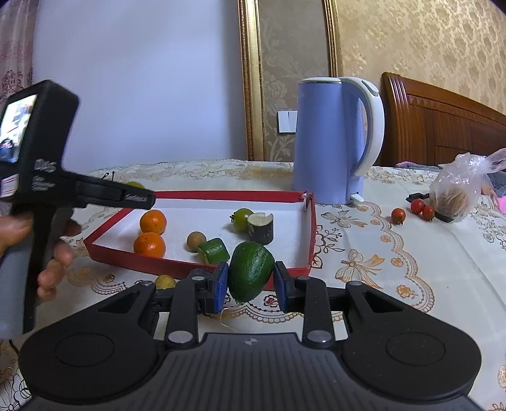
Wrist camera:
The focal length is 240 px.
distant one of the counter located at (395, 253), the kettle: The kettle.
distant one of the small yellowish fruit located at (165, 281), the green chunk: The green chunk.
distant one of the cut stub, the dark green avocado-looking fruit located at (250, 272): The cut stub.
